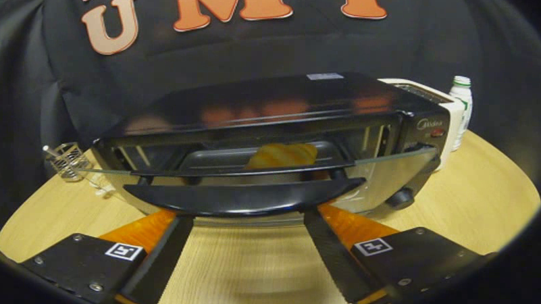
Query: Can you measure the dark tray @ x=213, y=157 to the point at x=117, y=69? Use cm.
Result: 61.8 centimetres
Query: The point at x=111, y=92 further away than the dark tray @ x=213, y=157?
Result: yes
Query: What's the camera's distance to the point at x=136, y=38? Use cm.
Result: 53.6 centimetres
